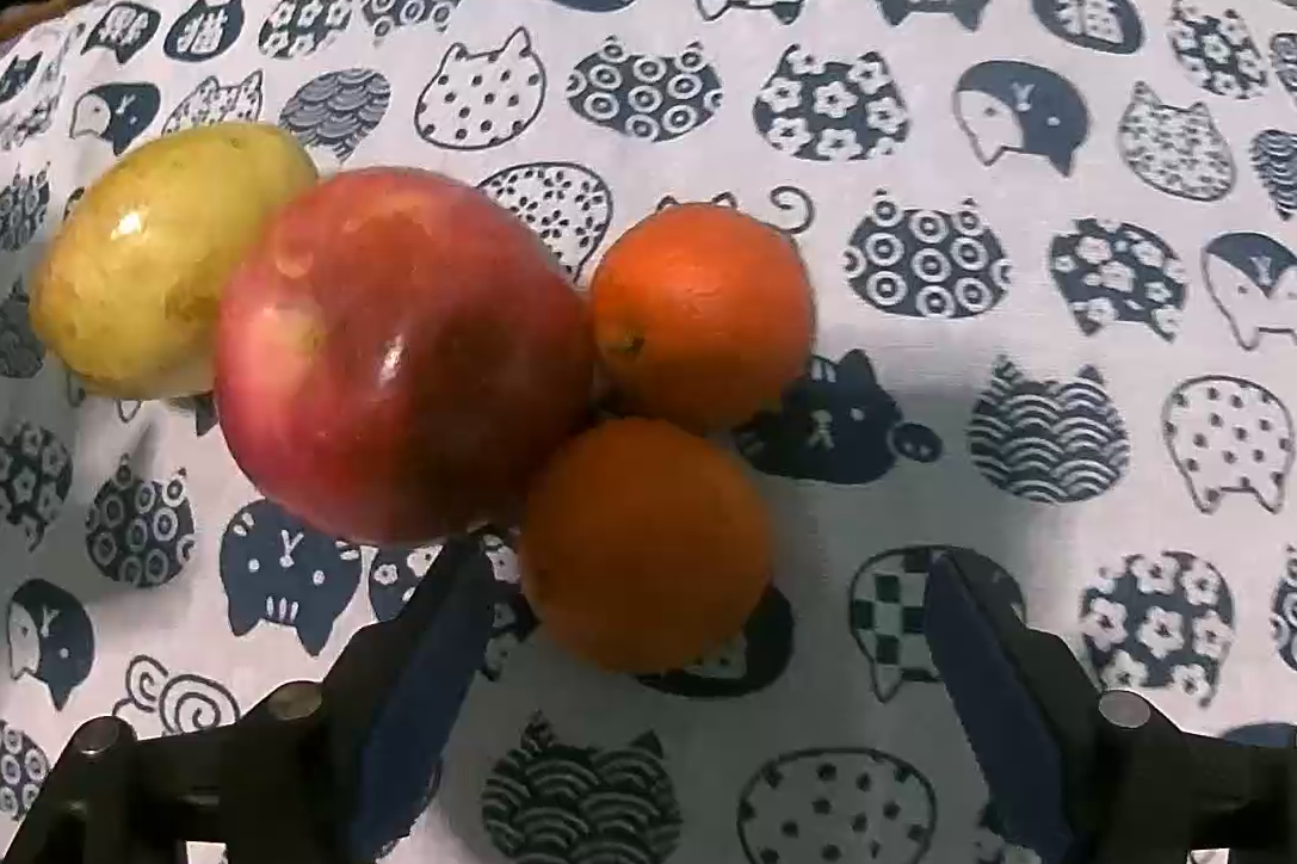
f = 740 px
Am I right that the orange @ (644, 528) is wider than 0.018 m?
yes
How far off is the dark red apple @ (406, 350) from the orange @ (644, 528), in m?
roughly 0.046 m
Give the depth of the orange @ (644, 528) relative to the camera. Report lengths in m.
roughly 0.113 m
So how far away from us is the dark red apple @ (406, 350) in this picture, in m?
roughly 0.104 m
